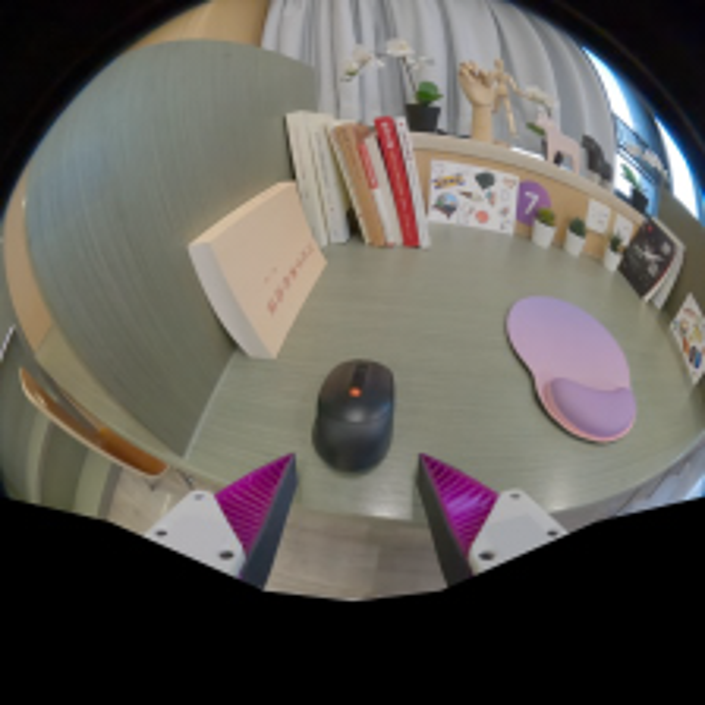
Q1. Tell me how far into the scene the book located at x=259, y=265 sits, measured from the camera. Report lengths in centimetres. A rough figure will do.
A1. around 28 cm

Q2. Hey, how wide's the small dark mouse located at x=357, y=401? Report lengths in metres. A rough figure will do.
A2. around 0.06 m

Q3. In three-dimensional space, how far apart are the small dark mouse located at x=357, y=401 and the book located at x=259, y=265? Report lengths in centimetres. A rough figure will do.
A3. around 18 cm

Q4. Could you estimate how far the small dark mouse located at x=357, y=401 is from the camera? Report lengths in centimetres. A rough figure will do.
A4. around 21 cm

